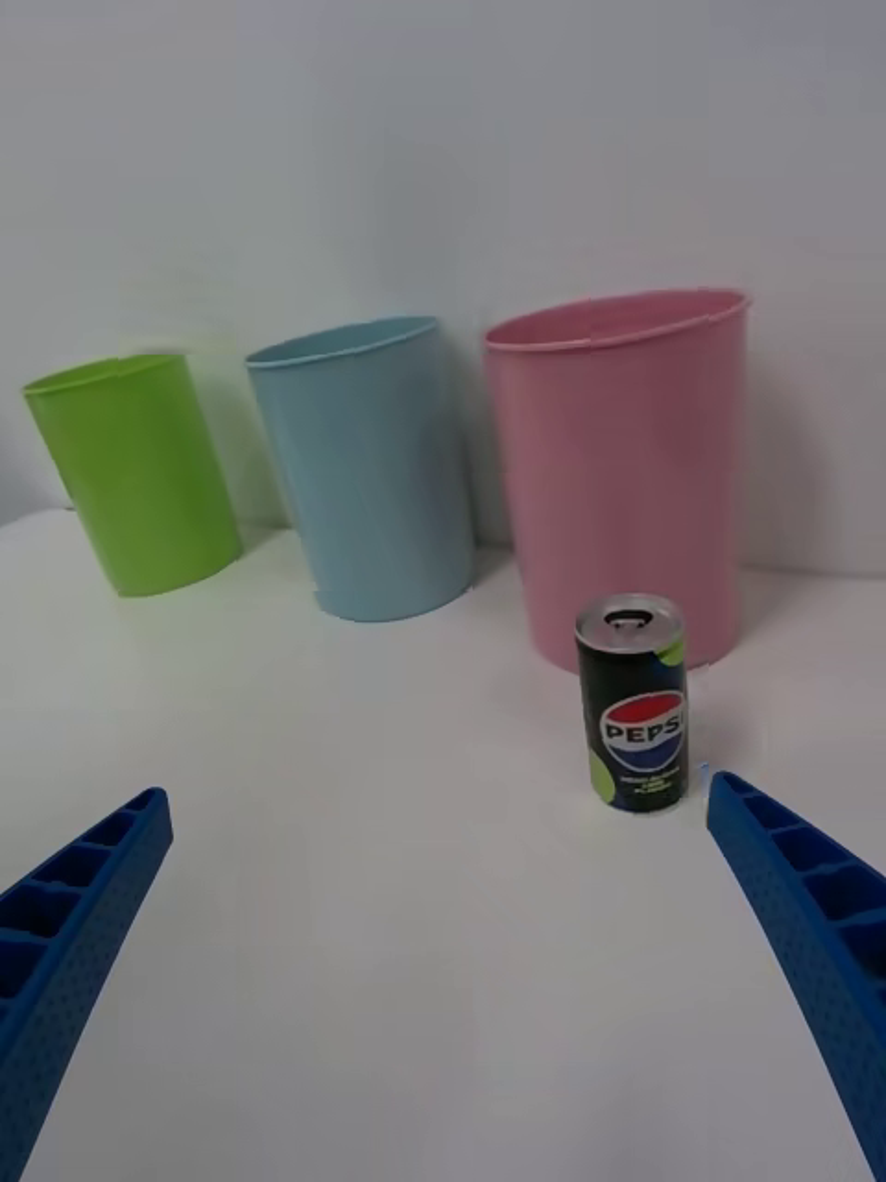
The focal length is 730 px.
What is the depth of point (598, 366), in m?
0.384
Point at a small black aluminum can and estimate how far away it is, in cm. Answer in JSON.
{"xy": [634, 730], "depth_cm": 35.1}
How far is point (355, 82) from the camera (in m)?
0.567
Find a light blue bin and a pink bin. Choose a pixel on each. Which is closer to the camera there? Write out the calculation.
Light blue bin: at (370, 466), depth ≈ 55.3 cm
Pink bin: at (622, 462), depth ≈ 41.2 cm
Compare the depths: 41.2 < 55.3
Closer to the camera: pink bin
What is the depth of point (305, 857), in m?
0.391
